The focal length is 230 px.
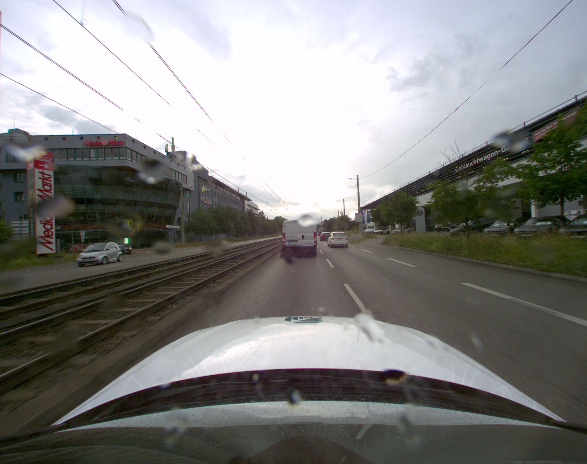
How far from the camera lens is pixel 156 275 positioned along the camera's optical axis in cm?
922

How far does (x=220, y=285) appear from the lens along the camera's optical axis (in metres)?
6.11

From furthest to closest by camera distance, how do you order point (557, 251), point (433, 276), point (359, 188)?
point (359, 188)
point (557, 251)
point (433, 276)

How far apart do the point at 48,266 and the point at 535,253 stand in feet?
93.1

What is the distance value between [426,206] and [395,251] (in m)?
3.55

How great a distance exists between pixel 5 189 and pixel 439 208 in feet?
226

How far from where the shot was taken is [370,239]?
34.6 meters

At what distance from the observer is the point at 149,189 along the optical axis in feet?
160

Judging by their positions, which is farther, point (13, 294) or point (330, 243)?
point (330, 243)

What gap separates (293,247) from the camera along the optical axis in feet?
41.8

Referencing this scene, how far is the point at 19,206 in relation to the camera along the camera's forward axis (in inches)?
1719

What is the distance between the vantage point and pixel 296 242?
12678 millimetres

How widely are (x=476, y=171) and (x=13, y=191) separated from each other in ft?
228

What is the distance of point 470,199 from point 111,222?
54.8 m

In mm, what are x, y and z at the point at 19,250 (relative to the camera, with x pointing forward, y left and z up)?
(25696, 29571, -2009)

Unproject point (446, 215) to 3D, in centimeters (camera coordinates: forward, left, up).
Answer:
(1259, -868, 92)

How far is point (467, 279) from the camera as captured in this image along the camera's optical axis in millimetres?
6686

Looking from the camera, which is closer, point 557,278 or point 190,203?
point 557,278

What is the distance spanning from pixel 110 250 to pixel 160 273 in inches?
422

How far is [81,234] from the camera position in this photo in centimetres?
3646

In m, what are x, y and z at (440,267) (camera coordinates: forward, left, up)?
(8.78, -5.80, -1.39)

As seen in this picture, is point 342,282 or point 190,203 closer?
point 342,282

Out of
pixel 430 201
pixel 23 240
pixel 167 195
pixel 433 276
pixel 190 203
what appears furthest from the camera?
pixel 190 203
